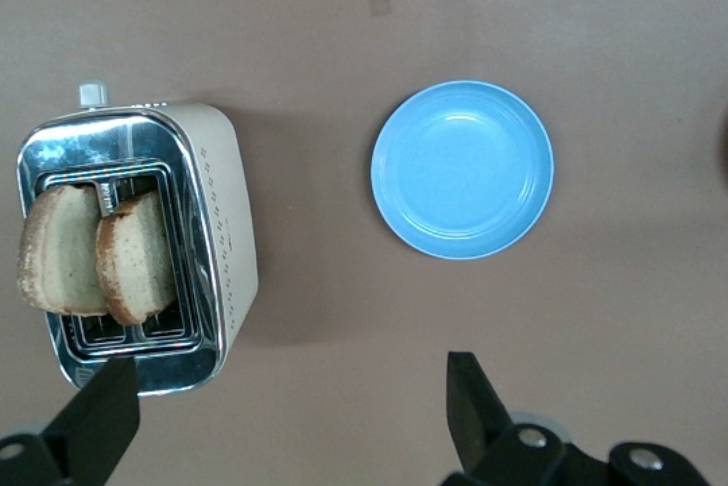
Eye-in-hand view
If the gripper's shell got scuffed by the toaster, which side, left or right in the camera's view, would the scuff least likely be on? Right
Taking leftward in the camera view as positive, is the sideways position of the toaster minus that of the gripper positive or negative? Positive
